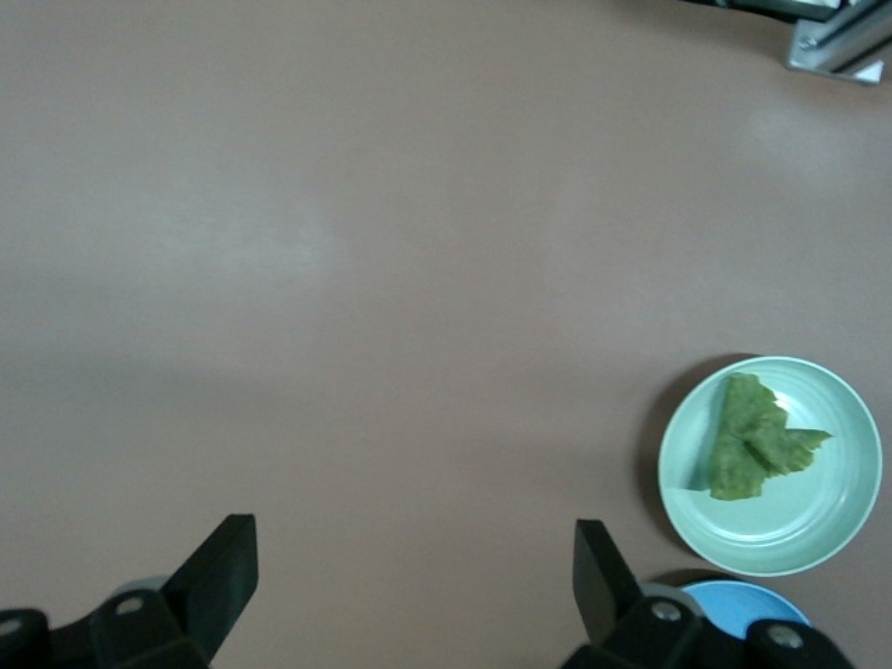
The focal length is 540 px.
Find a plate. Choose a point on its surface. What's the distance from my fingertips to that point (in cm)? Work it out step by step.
Where the fingertips would meet: pixel (416, 544), depth: about 16.4 cm
Plate: pixel (810, 512), depth: about 48.9 cm
Forward = object depth - fingertip depth = 48.9 - 16.4 = 32.5 cm
Right of the fingertips: about 33.9 cm
Down from the fingertips: about 9.5 cm
Total distance = sqrt(forward^2 + right^2 + down^2) = sqrt(32.5^2 + 33.9^2 + 9.5^2) = 47.9 cm
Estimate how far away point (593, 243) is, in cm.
48.1
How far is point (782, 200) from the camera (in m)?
0.480
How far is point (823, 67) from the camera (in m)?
0.462
